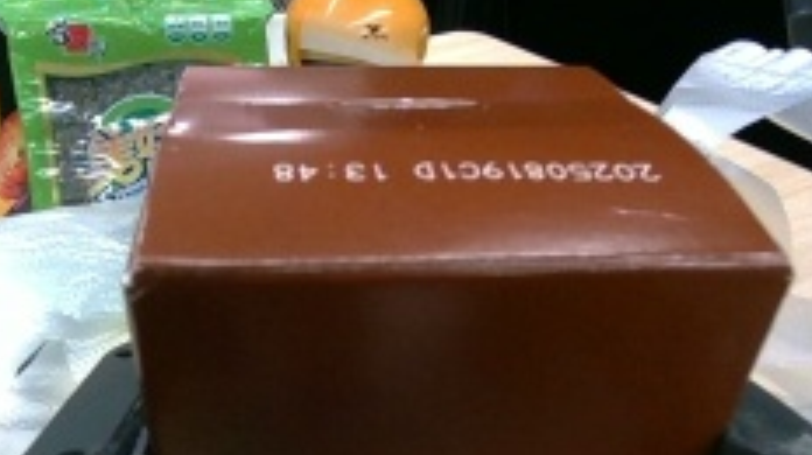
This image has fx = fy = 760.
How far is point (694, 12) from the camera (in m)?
1.17
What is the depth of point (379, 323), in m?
0.06
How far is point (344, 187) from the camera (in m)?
0.07
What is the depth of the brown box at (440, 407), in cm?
7.0
